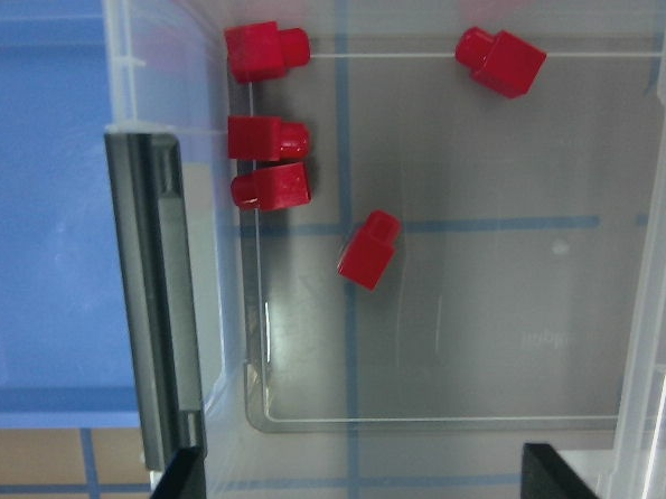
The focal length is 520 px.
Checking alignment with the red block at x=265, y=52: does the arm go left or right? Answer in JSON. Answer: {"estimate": "left"}
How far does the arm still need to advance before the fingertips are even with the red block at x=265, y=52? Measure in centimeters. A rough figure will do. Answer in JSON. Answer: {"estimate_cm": 22}
